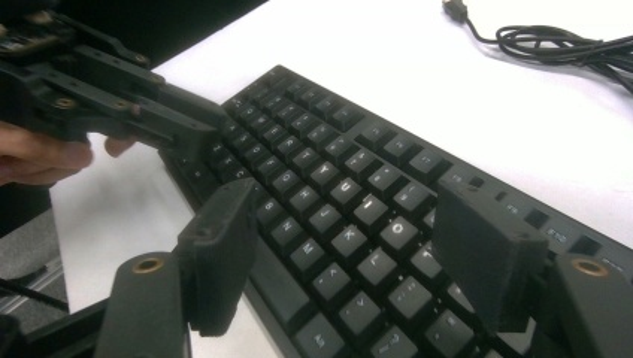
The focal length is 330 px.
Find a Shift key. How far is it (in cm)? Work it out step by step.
Pixel: (291, 306)
Edges: (263, 296), (290, 276)
Size in pixels = √((290 − 263)² + (296 − 276)²) = 34 px
Real size ≈ 1.5 cm
Distance from the camera = focal length × real size ÷ size in pixels = 330 × 1.5 ÷ 34 = 14.6 cm
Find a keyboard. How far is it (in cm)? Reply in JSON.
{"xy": [354, 294], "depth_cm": 14.1}
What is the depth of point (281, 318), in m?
0.143
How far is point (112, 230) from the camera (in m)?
0.236
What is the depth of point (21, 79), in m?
0.149
